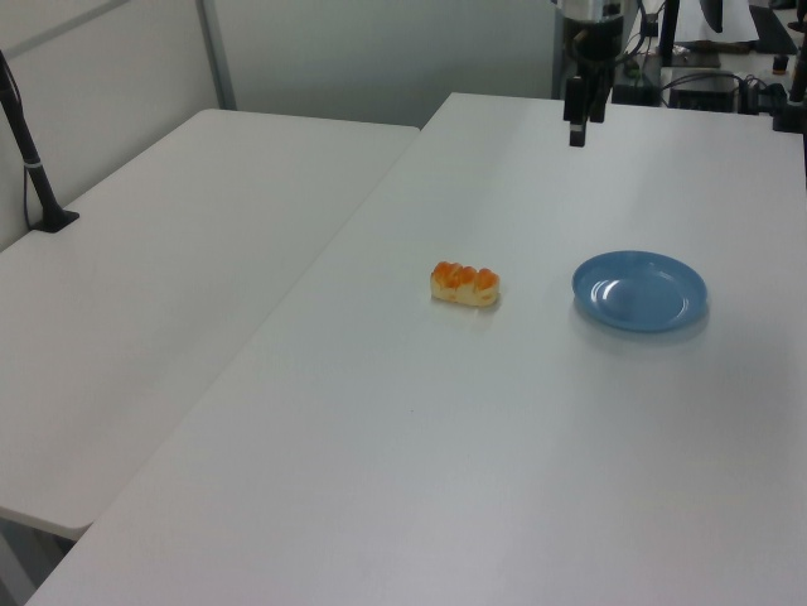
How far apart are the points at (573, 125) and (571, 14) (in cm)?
14.6
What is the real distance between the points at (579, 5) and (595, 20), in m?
0.032
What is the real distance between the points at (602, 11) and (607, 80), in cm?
12.4
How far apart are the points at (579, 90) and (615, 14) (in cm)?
10.2
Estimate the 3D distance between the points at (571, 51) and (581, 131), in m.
0.109
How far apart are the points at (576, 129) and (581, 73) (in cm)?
7.4
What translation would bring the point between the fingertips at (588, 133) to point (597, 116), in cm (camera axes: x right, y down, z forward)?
1.9, -3.0, 2.6
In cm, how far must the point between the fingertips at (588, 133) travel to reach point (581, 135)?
5.4
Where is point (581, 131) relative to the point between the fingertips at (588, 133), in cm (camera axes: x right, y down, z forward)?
-2.1, 1.0, -5.2
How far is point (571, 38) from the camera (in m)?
1.026
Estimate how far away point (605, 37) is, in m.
1.009
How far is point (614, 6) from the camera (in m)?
0.982
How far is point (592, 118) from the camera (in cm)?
115.3
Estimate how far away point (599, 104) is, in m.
1.136
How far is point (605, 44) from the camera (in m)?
1.014
